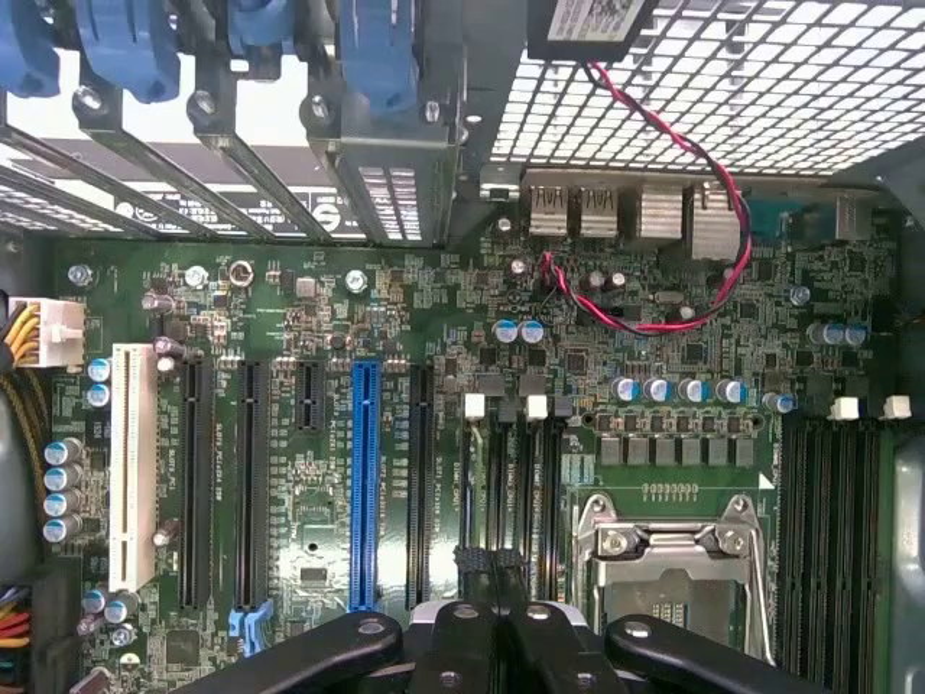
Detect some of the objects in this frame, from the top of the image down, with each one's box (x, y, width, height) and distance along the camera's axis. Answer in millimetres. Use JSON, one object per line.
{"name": "green motherboard", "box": [52, 224, 844, 469], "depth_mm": 215}
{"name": "white power connector", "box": [9, 296, 76, 73], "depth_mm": 195}

